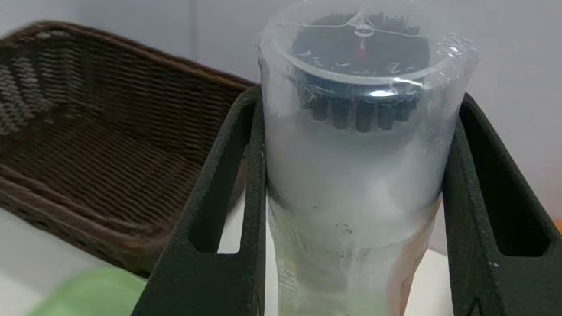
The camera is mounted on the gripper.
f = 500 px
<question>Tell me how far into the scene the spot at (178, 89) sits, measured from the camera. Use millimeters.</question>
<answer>I'd estimate 481 millimeters.</answer>
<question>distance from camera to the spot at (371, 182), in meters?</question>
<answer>Close to 0.104 meters.</answer>
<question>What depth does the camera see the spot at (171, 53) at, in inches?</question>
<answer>Around 19.2 inches.</answer>
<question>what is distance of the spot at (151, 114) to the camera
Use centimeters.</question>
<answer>51.8 centimeters.</answer>
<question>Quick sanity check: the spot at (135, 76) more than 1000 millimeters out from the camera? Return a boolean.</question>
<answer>false</answer>
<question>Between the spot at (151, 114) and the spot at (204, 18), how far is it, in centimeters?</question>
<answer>Close to 12.6 centimeters.</answer>
